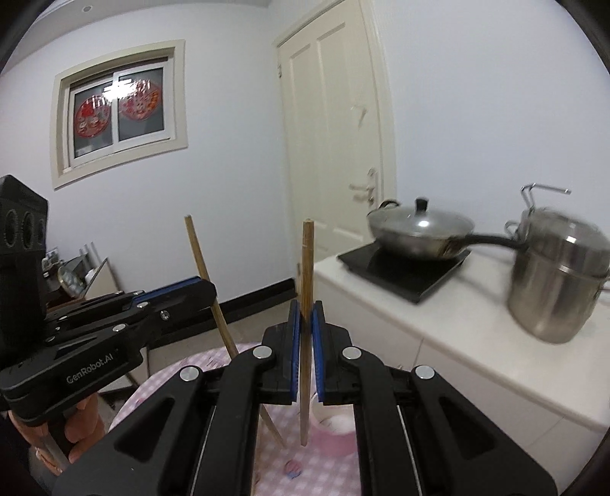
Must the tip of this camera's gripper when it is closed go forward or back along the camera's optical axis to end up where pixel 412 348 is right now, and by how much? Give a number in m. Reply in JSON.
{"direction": "forward", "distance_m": 0.300}

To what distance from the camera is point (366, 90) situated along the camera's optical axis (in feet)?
2.818

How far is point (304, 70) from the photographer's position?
3.747ft

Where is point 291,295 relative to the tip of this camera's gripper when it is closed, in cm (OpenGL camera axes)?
(-10.1, -34.7, -181.1)

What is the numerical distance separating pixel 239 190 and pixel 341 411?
4.985 feet

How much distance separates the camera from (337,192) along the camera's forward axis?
125.7 centimetres

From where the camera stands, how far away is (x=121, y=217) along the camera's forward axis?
1182 millimetres

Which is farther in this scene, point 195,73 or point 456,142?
point 195,73

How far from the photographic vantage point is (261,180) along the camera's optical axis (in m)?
1.620

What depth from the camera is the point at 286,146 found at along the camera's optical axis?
1555mm

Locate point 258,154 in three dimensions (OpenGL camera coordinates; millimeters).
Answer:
(-320, 660, -1549)

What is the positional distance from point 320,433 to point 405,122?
984 millimetres

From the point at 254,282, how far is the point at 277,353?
70.52 inches

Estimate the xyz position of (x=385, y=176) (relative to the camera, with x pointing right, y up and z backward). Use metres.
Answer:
(0.350, 0.313, -0.942)

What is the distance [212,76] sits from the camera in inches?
47.49

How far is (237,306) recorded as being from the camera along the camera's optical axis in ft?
5.852

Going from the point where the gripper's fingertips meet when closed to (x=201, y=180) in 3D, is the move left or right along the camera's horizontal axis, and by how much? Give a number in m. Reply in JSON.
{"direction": "left", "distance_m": 0.674}

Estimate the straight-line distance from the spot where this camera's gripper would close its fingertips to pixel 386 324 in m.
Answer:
0.422

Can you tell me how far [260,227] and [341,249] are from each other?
661 mm

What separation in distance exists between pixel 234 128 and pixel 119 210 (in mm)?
947

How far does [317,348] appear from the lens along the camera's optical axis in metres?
0.088

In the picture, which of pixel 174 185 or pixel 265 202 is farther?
pixel 265 202

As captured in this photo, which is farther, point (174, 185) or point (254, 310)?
point (254, 310)

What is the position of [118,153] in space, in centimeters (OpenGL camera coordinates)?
(-117.4, 60.2, -106.5)

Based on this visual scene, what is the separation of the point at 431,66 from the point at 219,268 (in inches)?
67.58

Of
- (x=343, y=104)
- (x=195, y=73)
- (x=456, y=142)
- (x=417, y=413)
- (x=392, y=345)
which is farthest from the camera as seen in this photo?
(x=195, y=73)

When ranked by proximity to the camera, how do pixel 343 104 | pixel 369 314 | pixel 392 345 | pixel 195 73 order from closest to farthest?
pixel 392 345, pixel 369 314, pixel 343 104, pixel 195 73
